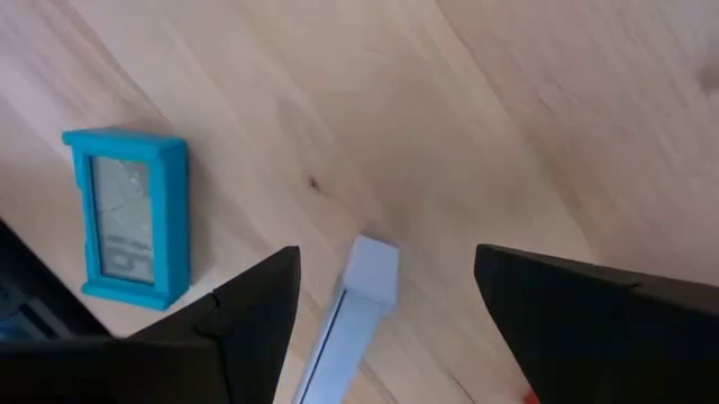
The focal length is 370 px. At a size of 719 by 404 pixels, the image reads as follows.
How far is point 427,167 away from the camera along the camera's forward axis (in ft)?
0.397

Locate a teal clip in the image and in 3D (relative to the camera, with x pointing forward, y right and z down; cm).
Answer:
(125, 213), at (12.9, -8.2, 0.4)

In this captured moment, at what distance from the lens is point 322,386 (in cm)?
11.1

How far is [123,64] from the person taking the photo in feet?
0.410

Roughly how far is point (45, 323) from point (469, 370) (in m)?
0.186

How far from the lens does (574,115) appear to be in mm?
110

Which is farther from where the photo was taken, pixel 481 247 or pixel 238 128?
pixel 238 128

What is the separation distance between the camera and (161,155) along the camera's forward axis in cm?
11.7

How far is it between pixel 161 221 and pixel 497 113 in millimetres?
117

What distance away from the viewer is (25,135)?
5.48 inches

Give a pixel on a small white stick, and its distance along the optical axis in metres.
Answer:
(362, 302), 0.100 metres

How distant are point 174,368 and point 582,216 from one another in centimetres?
12.2

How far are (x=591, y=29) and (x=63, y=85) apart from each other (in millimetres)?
175

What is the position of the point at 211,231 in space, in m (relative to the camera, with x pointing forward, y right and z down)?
(0.140, -0.056, 0.012)

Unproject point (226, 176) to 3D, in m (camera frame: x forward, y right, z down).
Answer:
(0.132, -0.048, -0.009)

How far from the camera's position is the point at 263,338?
0.076 metres

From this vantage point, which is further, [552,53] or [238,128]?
[238,128]

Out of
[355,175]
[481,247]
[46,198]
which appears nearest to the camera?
[481,247]

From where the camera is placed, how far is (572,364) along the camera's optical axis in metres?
0.068
